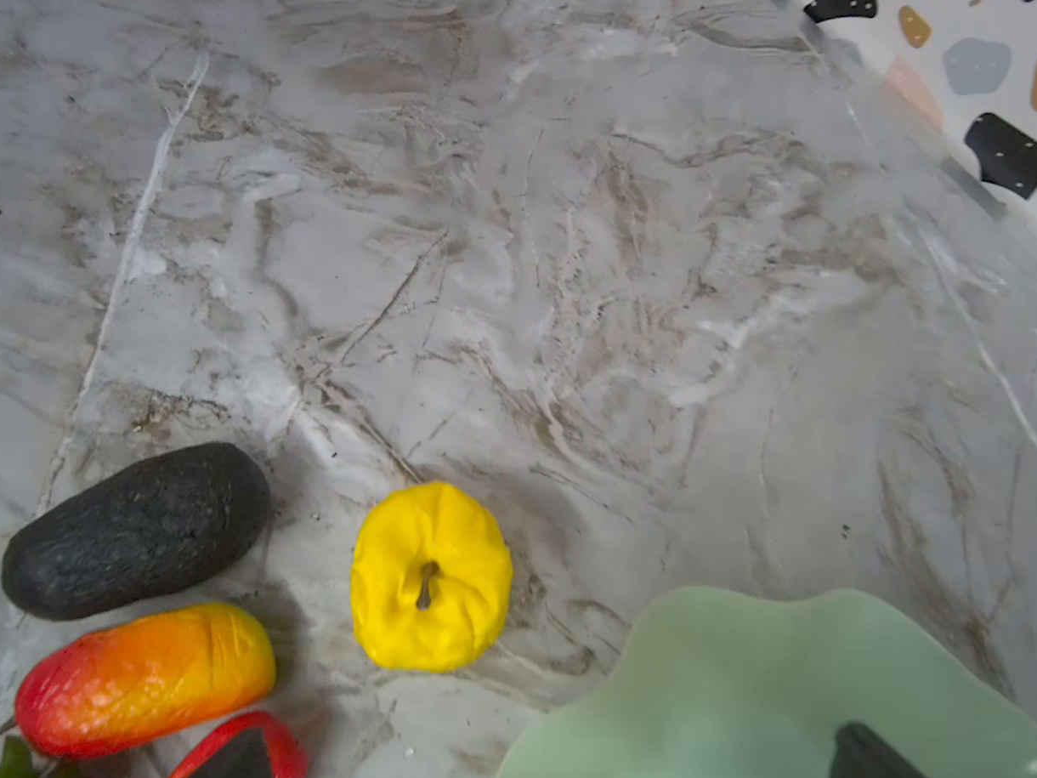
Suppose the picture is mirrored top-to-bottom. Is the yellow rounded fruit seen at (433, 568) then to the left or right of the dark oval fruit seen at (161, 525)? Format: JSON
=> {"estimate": "right"}
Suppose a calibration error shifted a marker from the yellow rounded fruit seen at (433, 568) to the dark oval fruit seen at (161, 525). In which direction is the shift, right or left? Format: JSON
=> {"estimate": "left"}
